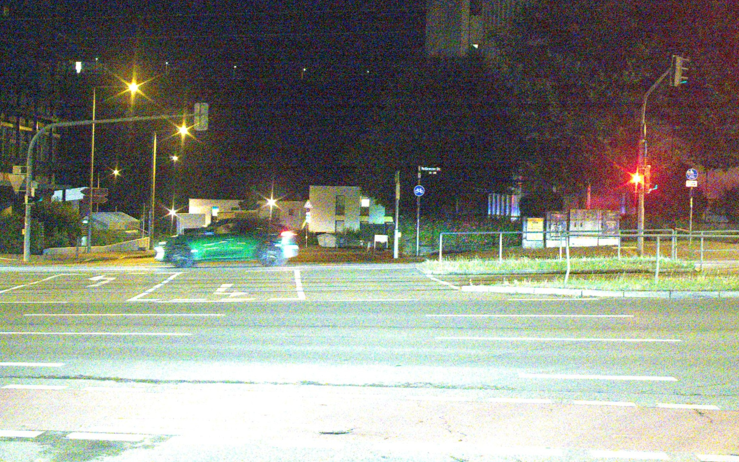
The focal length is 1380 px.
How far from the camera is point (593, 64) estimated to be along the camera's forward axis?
174ft

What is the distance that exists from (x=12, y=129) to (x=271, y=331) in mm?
52355

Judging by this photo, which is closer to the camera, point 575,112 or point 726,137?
point 575,112

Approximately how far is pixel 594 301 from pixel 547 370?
9.16 metres

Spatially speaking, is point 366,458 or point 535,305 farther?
point 535,305

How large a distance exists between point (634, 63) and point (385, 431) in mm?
44523

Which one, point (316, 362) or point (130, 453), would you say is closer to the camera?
point (130, 453)

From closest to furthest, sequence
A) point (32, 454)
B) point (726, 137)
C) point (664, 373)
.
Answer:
1. point (32, 454)
2. point (664, 373)
3. point (726, 137)

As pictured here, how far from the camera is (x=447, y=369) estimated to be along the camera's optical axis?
14.0 metres

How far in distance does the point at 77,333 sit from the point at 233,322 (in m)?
2.56

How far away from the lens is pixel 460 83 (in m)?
58.4

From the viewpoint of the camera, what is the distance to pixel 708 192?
2289 inches

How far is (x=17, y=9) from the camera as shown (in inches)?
2650

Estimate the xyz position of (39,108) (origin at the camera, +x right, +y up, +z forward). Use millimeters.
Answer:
(-17203, 6344, 71953)

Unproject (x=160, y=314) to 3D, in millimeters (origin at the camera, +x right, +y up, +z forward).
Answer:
(-3119, -1235, 20596)

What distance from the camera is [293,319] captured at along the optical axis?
1985cm

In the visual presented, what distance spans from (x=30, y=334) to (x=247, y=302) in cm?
661

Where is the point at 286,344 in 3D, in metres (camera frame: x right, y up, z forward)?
(-0.98, -1.33, 16.30)

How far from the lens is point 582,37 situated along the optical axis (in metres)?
54.0

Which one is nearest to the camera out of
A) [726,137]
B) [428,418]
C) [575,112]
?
[428,418]

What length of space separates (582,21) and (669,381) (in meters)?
41.8

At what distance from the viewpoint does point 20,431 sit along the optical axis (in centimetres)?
963

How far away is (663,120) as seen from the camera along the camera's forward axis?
167 feet
